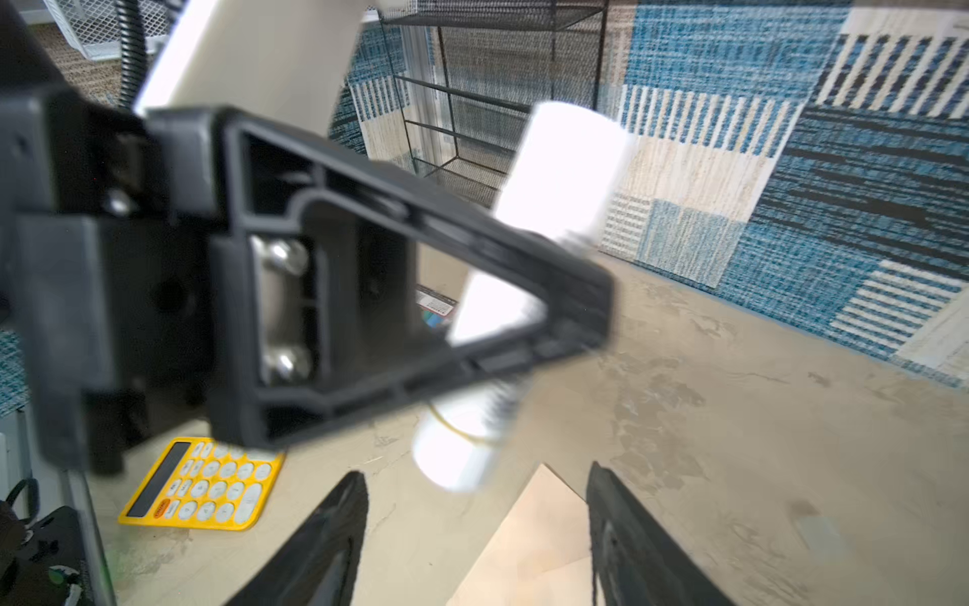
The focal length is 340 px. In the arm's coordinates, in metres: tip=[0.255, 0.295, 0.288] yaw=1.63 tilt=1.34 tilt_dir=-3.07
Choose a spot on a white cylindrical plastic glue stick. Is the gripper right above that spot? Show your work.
White cylindrical plastic glue stick: pixel (577, 148)
Going straight down, the gripper lands at: (475, 493)
Gap right in the image ≈ 0.026 m
Gap up in the image ≈ 0.032 m
Image right, in the arm's axes = (cos(yaw), sin(yaw)) = (cos(1.63), sin(1.63)) = (-0.059, 0.998)
Image up, in the arm's axes = (-sin(yaw), cos(yaw)) = (-0.998, -0.059)
Move = gap right · image right + gap up · image up = 0.026 · (-0.059, 0.998) + 0.032 · (-0.998, -0.059) = (-0.033, 0.024) m
Goal = tip + move = (0.255, 0.295) + (-0.033, 0.024) = (0.222, 0.319) m
Distance to move = √((-0.033)² + 0.024²) = 0.041 m
Lined up (within 0.02 m)? 0.041 ≥ 0.02, so no
